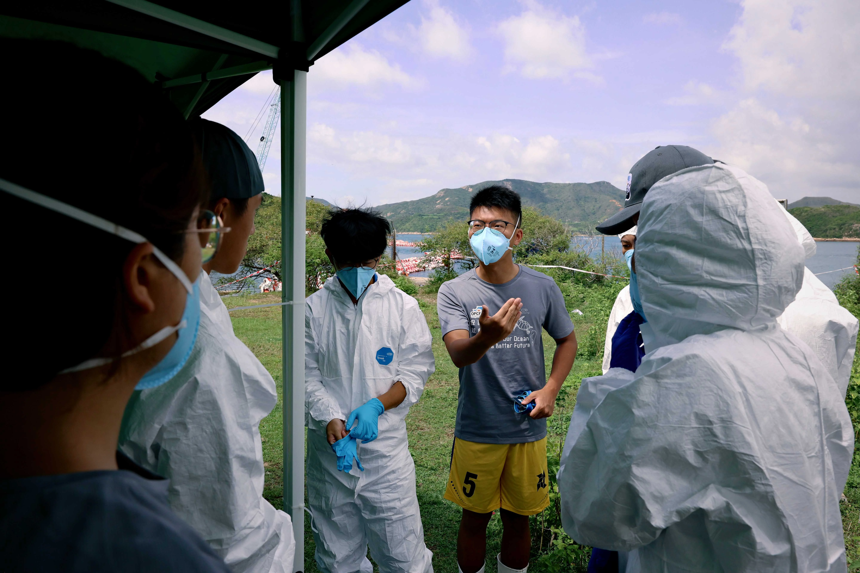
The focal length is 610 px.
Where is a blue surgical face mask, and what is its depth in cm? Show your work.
Position in the image: (635, 287)
Opposite edges: (628, 251), (645, 321)
Size in pixels = √((645 - 628)² + (321 - 251)²) = 72 px
Real size ≈ 14.6 cm
Distance from the camera = focal length · real size / size in pixels = 610 · 14.6 / 72 = 123.7 cm
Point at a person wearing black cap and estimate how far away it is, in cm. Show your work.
Position in the image: (626, 221)
Opposite edges: (616, 367), (660, 145)
Size in pixels = √((660 - 616)² + (367 - 145)²) = 226 px
Real size ≈ 48.6 cm
Distance from the camera = focal length · real size / size in pixels = 610 · 48.6 / 226 = 131.2 cm
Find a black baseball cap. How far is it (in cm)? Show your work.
Position in the image: (648, 178)
Opposite edges: (599, 231), (686, 146)
Size in pixels = √((686 - 599)² + (231 - 146)²) = 122 px
Real size ≈ 26.2 cm
Distance from the camera = focal length · real size / size in pixels = 610 · 26.2 / 122 = 131.0 cm
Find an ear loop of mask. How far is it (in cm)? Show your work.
Position in the image: (132, 351)
Opposite edges: (59, 372), (187, 325)
Size in pixels = √((187 - 59)² + (372 - 325)²) = 136 px
Real size ≈ 13.1 cm
Distance from the camera = focal length · real size / size in pixels = 610 · 13.1 / 136 = 58.8 cm
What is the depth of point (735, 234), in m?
0.873
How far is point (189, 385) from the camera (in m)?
0.833
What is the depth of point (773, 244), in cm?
86.5
